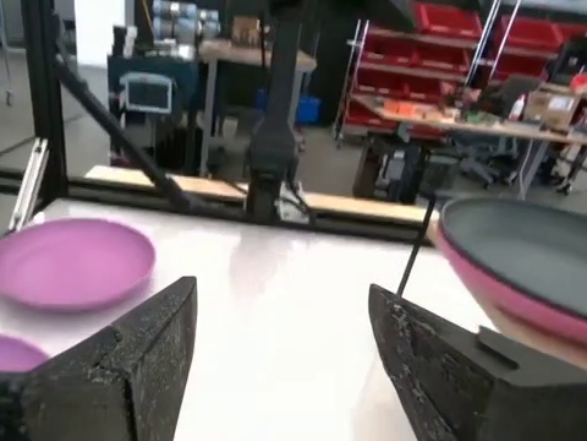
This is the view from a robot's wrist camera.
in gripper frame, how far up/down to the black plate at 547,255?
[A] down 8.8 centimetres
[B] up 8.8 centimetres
[A] down 8.8 centimetres
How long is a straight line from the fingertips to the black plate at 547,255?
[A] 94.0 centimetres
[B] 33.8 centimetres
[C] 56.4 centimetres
[B] 33.8 centimetres
